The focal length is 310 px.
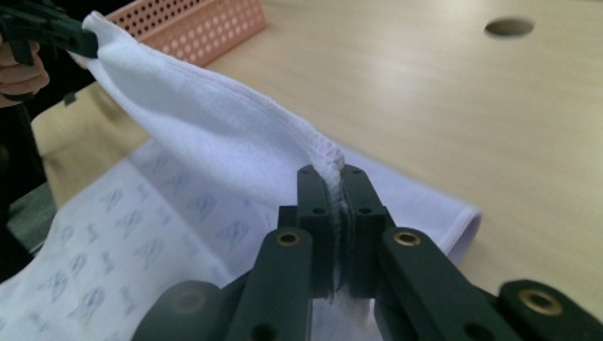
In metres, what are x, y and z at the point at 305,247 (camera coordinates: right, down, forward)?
(0.001, 0.017, 0.066)

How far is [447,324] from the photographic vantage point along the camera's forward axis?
0.046 meters

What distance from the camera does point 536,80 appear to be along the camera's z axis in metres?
0.298

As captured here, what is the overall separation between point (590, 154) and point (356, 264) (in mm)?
260

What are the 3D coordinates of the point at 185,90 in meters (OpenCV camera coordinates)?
(-0.066, -0.045, 0.175)

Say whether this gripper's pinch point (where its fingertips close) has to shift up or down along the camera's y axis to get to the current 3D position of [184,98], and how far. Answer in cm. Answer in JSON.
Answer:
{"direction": "up", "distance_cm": 4.8}

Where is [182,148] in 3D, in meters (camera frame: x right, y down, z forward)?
(-0.071, -0.013, 0.185)

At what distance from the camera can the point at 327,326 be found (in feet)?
0.644

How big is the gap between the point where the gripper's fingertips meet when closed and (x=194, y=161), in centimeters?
9.7

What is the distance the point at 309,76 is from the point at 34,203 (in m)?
1.758

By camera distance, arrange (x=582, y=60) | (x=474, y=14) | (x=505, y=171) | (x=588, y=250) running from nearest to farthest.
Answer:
(x=588, y=250), (x=505, y=171), (x=582, y=60), (x=474, y=14)

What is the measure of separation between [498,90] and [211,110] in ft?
0.925

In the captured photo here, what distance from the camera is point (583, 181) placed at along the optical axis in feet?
0.726

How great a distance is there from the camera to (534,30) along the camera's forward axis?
1.147 ft

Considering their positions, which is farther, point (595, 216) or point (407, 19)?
point (407, 19)

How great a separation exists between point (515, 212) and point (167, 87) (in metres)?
0.250

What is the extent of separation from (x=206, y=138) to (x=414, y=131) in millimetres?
202

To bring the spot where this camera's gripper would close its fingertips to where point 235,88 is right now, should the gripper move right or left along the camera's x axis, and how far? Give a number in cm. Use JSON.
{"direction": "left", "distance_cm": 4.1}

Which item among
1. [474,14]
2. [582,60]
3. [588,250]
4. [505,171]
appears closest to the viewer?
[588,250]

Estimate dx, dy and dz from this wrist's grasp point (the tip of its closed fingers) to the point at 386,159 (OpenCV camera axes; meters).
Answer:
(0.068, -0.016, 0.169)

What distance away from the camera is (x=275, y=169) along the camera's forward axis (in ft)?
0.472

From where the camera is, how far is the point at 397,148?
28.6 centimetres

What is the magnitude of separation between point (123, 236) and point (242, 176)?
213 mm

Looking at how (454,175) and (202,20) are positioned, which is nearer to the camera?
(454,175)

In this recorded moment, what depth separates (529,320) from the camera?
0.049 meters

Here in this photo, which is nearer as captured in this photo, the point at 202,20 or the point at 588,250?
the point at 588,250

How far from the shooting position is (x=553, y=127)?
0.258m
